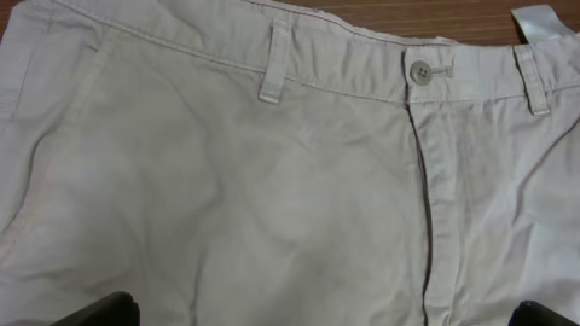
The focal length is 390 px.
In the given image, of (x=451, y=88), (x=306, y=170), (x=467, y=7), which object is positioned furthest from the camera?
(x=467, y=7)

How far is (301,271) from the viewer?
9.35 inches

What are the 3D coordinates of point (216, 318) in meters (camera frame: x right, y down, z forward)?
(-0.041, 0.089, 0.226)

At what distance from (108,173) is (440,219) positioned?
0.682ft

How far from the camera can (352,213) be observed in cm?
25.0

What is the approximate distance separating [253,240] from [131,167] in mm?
84

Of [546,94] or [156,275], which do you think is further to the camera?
[546,94]

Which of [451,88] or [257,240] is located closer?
[257,240]

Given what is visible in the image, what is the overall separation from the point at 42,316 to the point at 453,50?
0.311m

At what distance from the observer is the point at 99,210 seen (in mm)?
232

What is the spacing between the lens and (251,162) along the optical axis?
0.823 ft

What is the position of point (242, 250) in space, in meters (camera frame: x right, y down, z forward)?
(-0.028, 0.052, 0.236)

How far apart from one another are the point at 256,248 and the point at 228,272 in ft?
0.069

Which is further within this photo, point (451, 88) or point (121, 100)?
point (451, 88)

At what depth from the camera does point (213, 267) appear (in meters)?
0.232

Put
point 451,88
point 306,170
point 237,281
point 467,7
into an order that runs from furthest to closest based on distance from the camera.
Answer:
point 467,7 > point 451,88 > point 306,170 > point 237,281

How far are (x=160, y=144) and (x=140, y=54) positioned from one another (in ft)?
0.199

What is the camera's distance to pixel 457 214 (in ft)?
0.830

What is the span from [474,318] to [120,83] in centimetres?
26.5

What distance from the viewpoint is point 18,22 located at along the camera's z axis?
0.255 metres

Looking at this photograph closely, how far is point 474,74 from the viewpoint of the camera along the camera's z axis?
0.926 ft

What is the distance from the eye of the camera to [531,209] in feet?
0.834

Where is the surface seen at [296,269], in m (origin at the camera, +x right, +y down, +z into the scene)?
(0.004, 0.065, 0.237)
